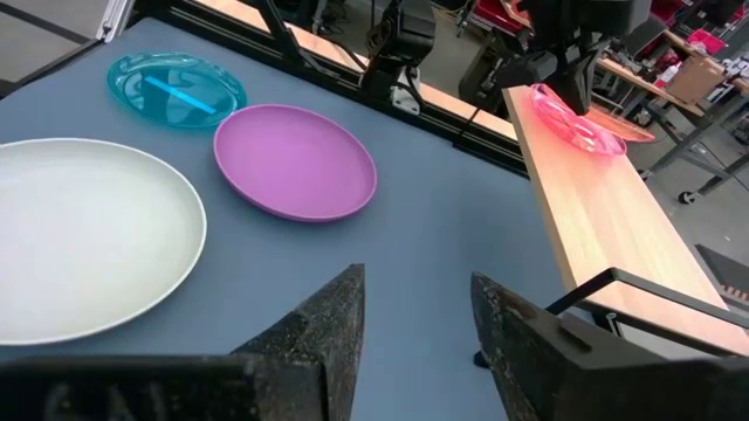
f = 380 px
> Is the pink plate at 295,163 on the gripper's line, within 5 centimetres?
No
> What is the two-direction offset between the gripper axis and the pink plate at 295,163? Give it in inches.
Left: 4.3 inches and down: 1.9 inches
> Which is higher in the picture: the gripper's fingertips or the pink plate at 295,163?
The pink plate at 295,163
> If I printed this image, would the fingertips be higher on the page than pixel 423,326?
Yes
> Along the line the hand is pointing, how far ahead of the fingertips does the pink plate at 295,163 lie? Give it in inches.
Approx. 14.2 inches
